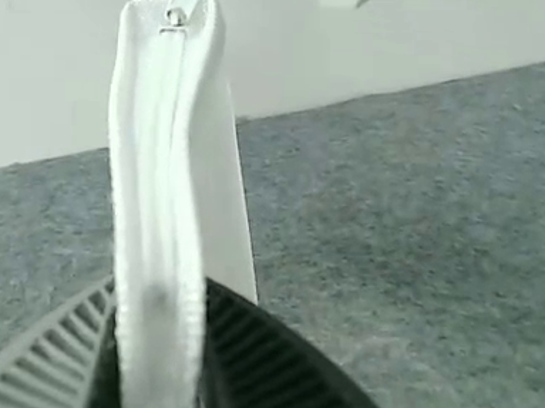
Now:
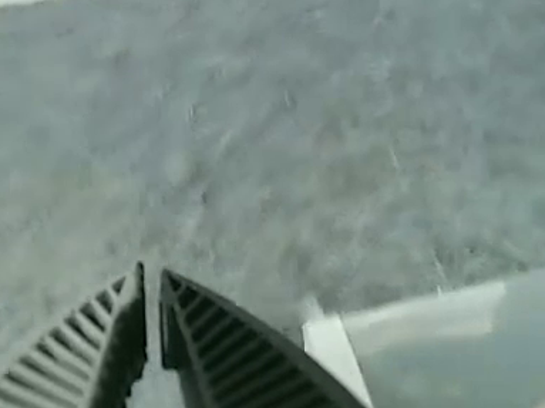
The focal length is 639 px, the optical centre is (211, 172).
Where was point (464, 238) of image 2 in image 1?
out of view
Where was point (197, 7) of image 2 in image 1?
[54, 205]
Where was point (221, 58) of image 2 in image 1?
[74, 255]
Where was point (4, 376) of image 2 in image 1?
on the gripper
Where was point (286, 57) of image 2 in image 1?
hidden
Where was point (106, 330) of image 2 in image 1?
on the gripper
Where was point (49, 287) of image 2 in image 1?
out of view
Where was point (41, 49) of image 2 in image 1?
out of view
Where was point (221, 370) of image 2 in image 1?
on the gripper
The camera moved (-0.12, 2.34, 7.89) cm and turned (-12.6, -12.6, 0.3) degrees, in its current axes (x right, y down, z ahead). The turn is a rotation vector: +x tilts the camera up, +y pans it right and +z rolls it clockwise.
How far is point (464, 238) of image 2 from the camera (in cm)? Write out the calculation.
Same point in image 1: out of view, so can't triangulate
Depth by eye ≈ 24.4 cm
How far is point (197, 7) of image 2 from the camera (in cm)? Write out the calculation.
Same point in image 1: (54, 205)
Lens distortion: small
Without the rotation = (54, 205) rotated by (12.6, 12.6, -0.3) degrees = (197, 64)
Disparity in y = 64 - 7 = 57 px
Pixels from centre = 64 - 172 = -108 px
Depth = (focal length * move down - pixels from centre * move ahead) / disparity = (639 * 2.34 - (-108) * 7.89) / 57 = (1495.26 - (-852.12)) / 57 = 2347.38 / 57 = 41.2 cm
